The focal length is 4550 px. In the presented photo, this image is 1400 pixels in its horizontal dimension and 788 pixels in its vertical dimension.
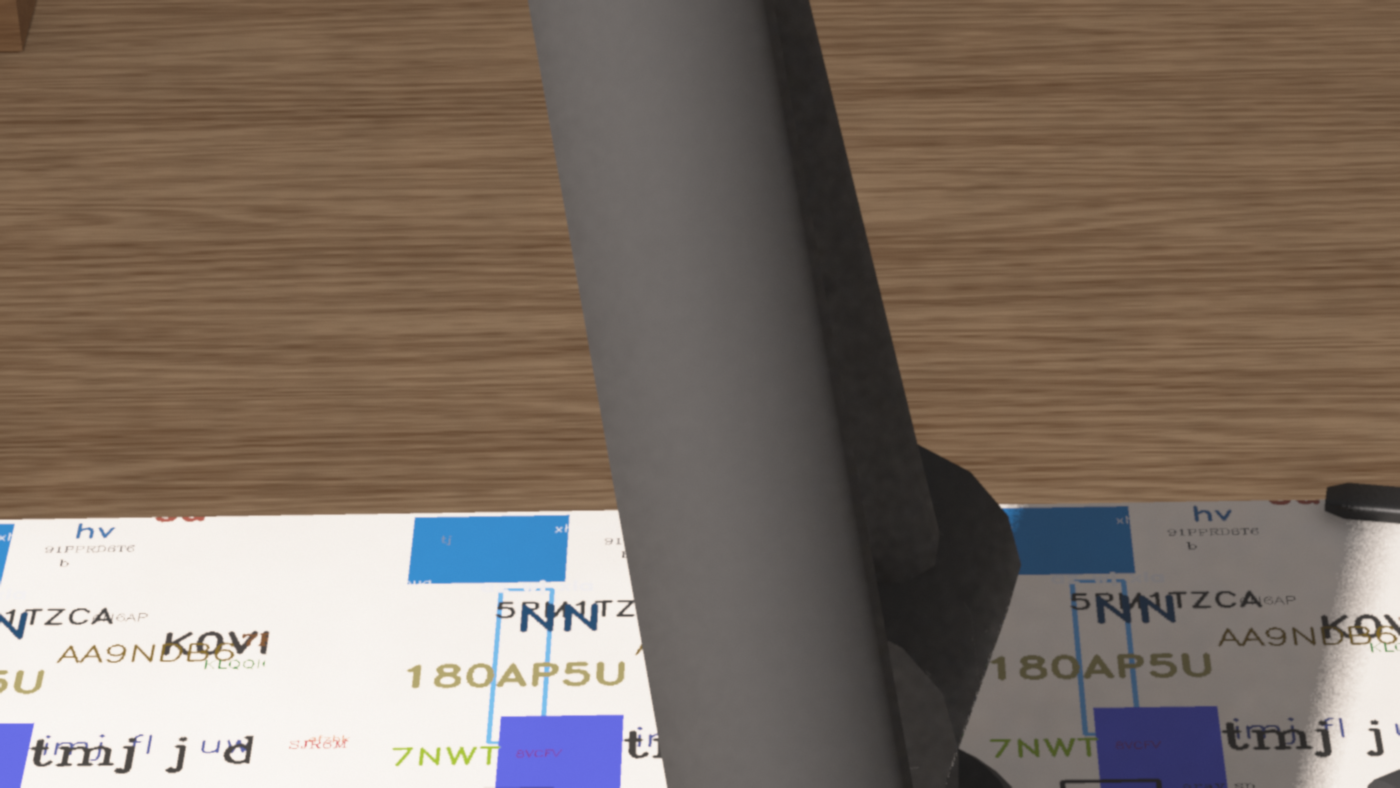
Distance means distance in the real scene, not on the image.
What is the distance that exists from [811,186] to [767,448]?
11.1 cm

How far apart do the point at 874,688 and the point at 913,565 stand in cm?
14.4

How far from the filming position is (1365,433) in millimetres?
2957

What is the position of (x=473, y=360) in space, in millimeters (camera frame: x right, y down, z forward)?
(-152, -23, 3057)

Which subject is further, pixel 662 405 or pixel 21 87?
pixel 21 87

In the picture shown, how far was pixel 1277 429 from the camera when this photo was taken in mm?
2964

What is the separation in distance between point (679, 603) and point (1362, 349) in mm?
2125

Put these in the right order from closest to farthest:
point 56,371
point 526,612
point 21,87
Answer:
point 526,612
point 56,371
point 21,87

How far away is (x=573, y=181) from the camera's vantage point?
0.972 meters

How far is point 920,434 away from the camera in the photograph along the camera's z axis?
2971 millimetres

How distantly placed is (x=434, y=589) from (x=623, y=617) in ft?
0.188

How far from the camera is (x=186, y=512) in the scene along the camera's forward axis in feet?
9.590

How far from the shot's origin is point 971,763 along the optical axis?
1.192m

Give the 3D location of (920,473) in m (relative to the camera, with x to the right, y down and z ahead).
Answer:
(0.054, 0.019, 1.110)

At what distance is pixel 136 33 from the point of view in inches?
135.24

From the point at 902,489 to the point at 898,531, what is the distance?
0.010 m

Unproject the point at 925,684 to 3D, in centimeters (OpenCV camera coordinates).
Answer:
(5.4, 7.0, 109.2)

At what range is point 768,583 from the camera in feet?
3.135

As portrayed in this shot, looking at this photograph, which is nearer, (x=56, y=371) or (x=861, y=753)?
(x=861, y=753)

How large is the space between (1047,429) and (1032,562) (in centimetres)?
165.4

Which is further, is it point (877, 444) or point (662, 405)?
point (877, 444)

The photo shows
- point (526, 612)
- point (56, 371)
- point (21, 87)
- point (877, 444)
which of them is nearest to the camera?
point (877, 444)

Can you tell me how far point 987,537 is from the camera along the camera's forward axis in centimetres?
113.9
